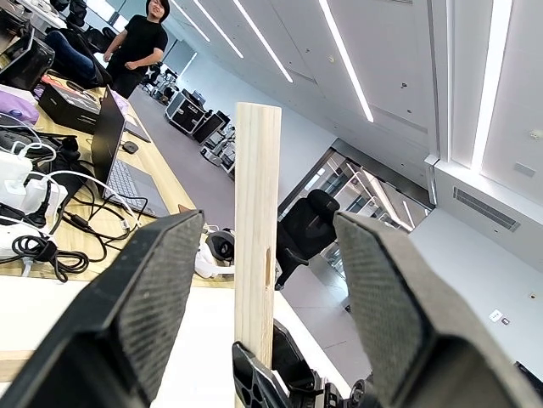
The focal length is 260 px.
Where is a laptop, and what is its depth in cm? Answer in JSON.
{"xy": [131, 182], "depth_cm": 93.3}
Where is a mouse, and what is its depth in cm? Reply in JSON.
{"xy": [129, 146], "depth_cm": 121.7}
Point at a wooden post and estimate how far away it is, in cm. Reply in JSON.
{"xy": [259, 121], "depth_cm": 14.5}
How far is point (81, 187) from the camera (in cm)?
70.5
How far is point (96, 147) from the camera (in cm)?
86.2
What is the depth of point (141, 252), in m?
0.065
